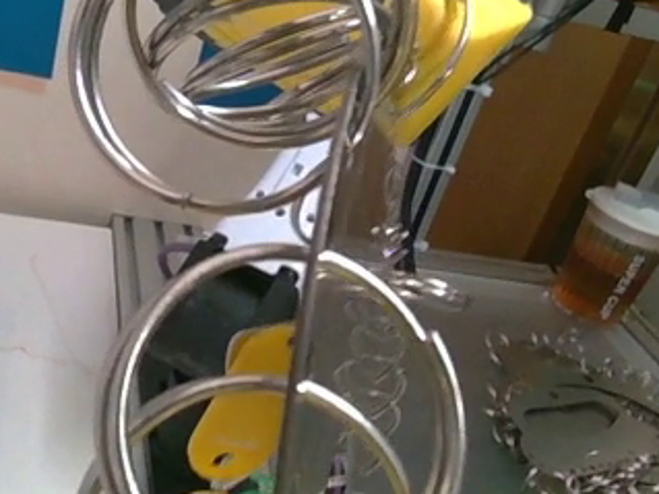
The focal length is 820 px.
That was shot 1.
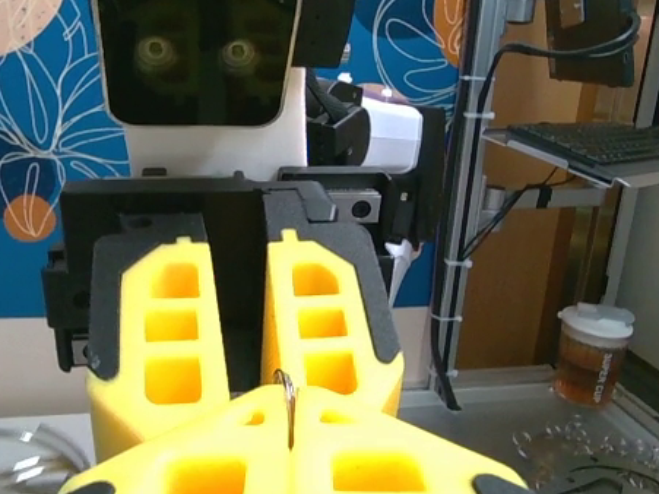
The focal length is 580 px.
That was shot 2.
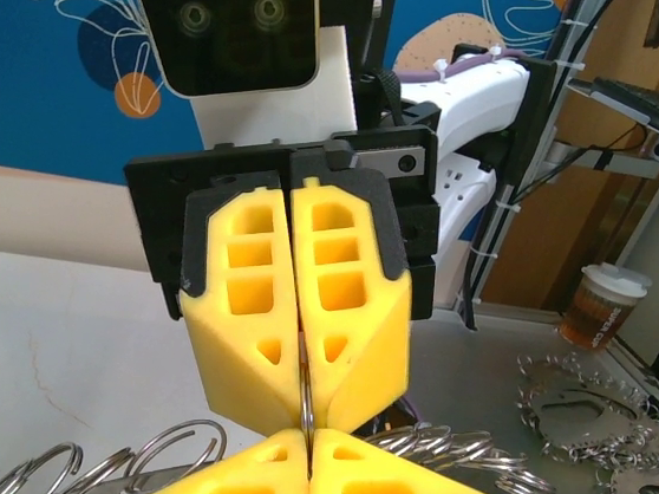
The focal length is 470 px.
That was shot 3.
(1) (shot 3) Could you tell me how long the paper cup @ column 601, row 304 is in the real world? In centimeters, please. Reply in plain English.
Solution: It's 13.7 centimeters long.
